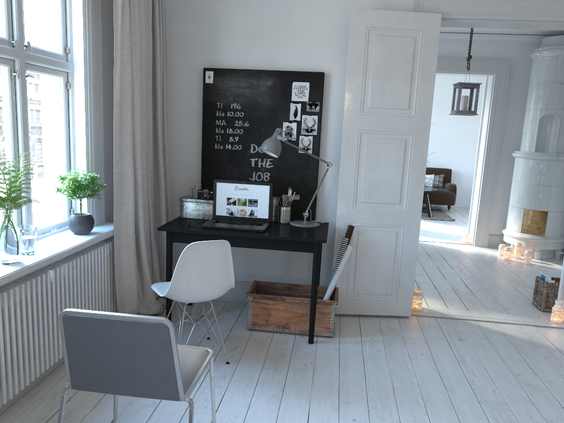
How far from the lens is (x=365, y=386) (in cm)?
287

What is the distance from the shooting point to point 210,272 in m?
2.86

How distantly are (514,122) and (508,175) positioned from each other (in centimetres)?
71

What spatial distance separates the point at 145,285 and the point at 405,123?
2.28m

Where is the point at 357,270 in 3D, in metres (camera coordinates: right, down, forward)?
(0.60, 0.39, 3.88)

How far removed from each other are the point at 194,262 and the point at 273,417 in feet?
3.09

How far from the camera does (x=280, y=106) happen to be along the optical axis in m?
3.82

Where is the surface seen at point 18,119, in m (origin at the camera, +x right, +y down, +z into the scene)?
(-1.42, -0.55, 2.64)

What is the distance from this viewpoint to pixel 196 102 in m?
3.94

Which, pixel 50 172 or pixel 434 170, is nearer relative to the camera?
pixel 50 172

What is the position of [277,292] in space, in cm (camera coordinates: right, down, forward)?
(-4, 56, 382)

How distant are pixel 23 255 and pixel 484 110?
20.3 ft

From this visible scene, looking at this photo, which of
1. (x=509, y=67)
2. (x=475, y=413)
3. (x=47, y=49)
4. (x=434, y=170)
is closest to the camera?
(x=475, y=413)

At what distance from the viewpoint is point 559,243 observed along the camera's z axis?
20.2ft

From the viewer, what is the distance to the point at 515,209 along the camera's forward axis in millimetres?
6323

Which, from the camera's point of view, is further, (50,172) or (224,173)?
(224,173)

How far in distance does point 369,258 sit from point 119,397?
2.11 meters

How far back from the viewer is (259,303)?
11.6 ft

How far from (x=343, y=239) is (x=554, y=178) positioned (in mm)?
3748

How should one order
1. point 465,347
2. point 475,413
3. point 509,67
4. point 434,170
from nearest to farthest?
point 475,413, point 465,347, point 509,67, point 434,170

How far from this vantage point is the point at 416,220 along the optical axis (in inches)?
151

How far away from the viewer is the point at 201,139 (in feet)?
13.1
